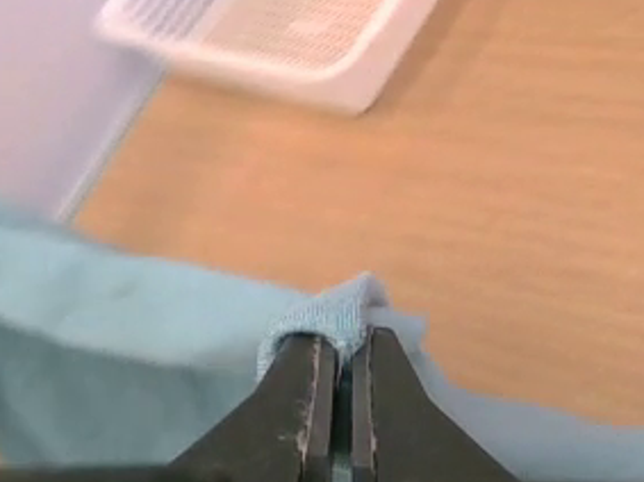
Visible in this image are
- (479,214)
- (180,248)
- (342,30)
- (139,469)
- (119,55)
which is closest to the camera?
(139,469)

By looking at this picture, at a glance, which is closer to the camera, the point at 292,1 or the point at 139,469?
the point at 139,469

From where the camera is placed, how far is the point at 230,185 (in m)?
0.901

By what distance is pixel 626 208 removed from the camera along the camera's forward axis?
71.1cm

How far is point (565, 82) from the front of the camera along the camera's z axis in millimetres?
804

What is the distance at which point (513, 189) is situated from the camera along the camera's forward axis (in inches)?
30.09

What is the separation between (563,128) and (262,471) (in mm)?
738

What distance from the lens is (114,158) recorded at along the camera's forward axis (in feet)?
3.260

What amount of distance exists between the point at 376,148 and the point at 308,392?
2.468 ft

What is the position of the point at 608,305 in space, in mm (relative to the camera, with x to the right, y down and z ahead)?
(220, 50, 674)

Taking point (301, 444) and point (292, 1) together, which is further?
point (292, 1)

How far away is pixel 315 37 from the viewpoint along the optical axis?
0.964 meters

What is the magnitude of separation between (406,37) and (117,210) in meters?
0.350

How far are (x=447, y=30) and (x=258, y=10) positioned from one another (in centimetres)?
24.4

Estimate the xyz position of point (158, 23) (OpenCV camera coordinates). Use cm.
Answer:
(-18.3, -24.3, 100.7)

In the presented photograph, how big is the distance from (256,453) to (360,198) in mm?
741

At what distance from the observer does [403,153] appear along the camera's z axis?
834mm

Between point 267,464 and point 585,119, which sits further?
point 585,119

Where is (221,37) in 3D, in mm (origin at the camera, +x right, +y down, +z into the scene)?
(-114, -233, 1027)

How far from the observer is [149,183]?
950 mm

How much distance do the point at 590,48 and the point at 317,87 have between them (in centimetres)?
25.5

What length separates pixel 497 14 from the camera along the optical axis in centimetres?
88.3

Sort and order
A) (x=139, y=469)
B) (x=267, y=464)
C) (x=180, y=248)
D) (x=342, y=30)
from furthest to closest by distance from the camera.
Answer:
(x=342, y=30)
(x=180, y=248)
(x=267, y=464)
(x=139, y=469)
